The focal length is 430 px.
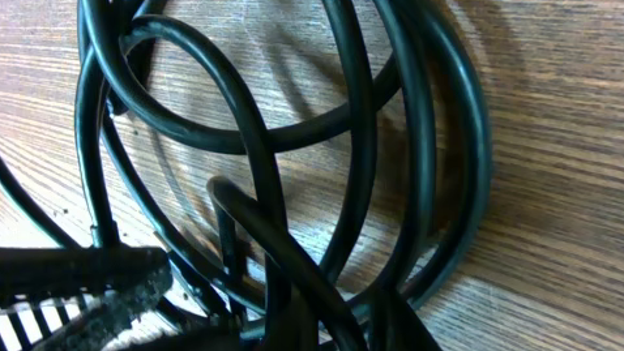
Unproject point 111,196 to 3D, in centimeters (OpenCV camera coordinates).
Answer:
(-9.2, 0.9, 20.5)

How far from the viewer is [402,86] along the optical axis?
87 millimetres

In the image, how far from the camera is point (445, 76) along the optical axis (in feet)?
0.286

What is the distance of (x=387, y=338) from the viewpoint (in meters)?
0.080

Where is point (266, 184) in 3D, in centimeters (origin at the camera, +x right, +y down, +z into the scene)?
(-1.0, 0.2, 10.0)

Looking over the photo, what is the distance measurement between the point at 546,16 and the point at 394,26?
0.093 feet

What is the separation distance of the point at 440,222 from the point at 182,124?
0.224 feet

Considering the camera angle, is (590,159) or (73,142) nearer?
(590,159)

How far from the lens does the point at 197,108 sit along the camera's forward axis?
0.145m

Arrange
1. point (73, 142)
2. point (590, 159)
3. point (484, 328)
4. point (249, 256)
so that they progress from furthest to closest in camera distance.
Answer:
point (73, 142)
point (249, 256)
point (484, 328)
point (590, 159)

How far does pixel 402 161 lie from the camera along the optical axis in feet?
0.333

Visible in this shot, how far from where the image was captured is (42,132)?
9.16 inches

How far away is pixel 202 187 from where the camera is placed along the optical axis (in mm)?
157

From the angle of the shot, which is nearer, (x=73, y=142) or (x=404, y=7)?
(x=404, y=7)

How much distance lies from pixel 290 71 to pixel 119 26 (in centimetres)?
4.6

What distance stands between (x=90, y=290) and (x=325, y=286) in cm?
7.1

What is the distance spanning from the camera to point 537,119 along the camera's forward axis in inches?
3.13

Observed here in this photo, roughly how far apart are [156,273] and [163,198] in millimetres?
43

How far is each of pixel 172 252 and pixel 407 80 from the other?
12.4 centimetres

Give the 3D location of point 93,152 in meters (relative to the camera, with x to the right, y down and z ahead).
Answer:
(-0.069, -0.008, 0.140)

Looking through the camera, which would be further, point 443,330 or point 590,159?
point 443,330

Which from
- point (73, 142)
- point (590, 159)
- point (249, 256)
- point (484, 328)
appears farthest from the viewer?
point (73, 142)

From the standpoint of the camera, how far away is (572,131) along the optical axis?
7.6cm
